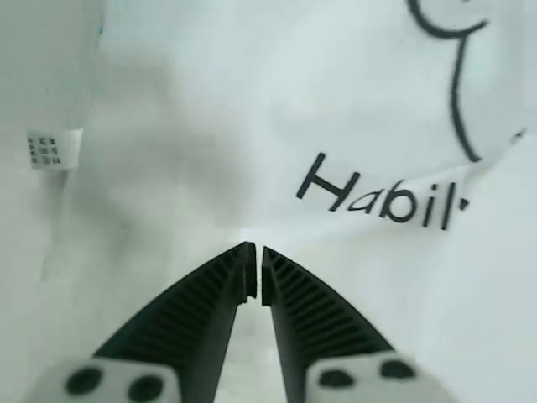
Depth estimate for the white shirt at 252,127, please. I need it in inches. 6.6 inches.
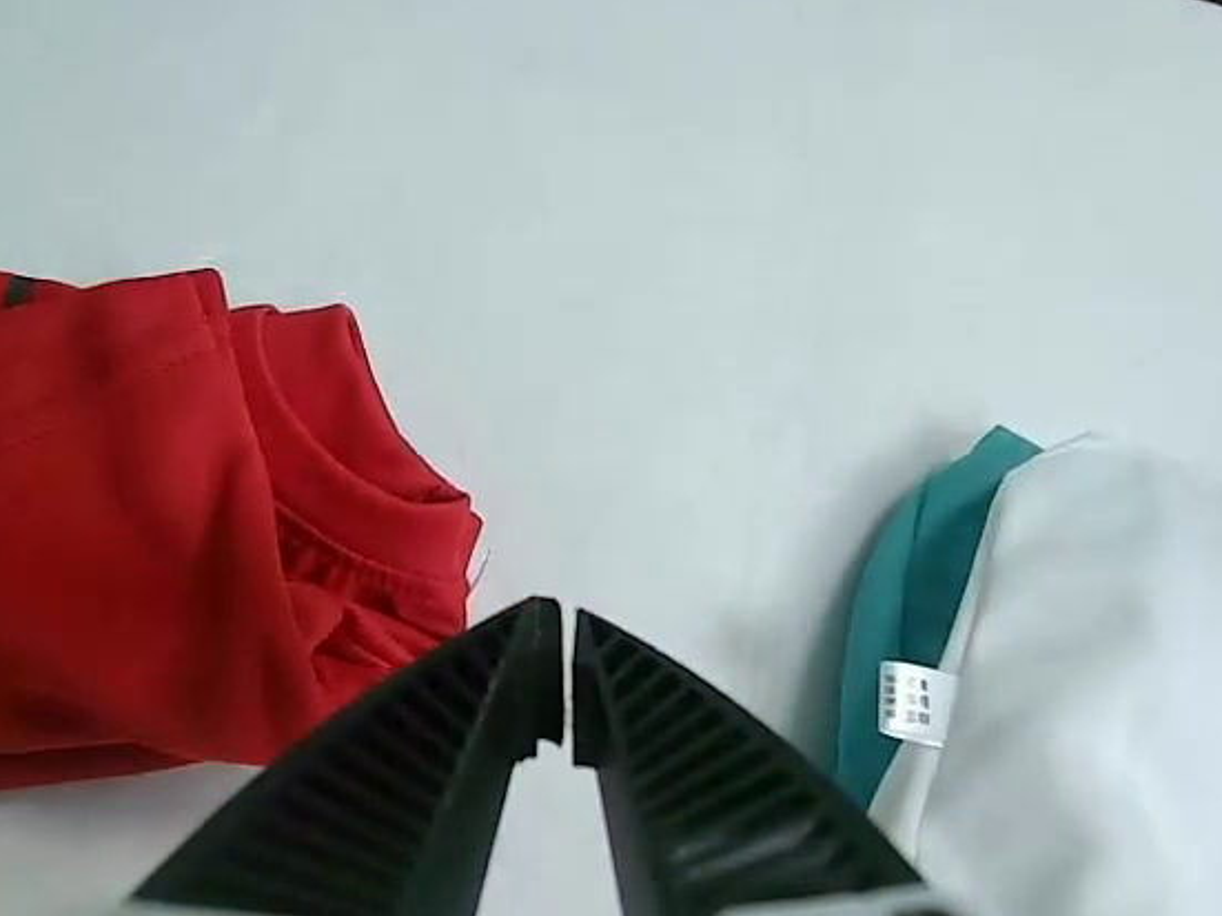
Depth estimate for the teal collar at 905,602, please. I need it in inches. 9.1 inches.
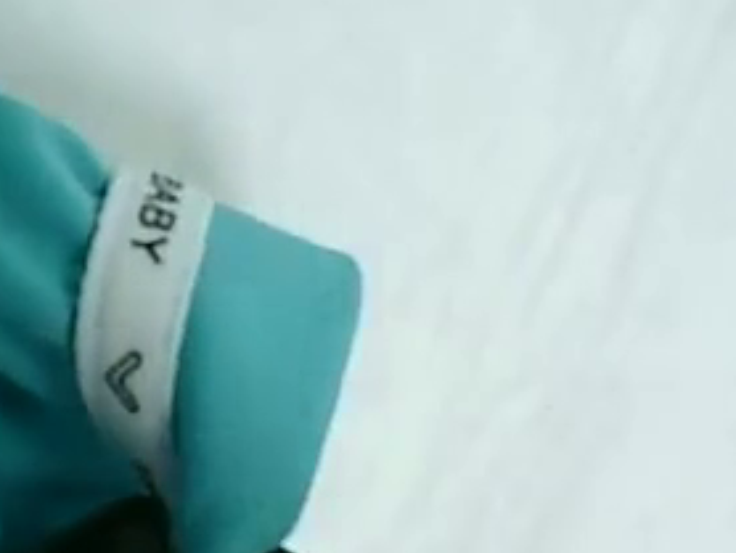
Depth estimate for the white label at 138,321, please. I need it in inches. 4.9 inches.
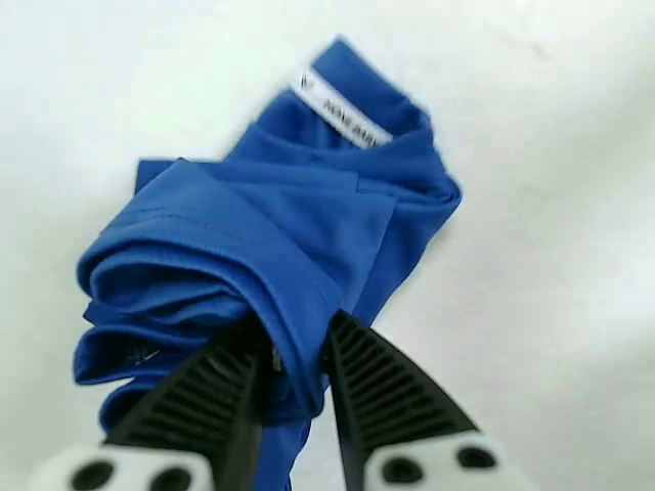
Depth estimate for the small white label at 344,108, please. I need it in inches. 7.6 inches.
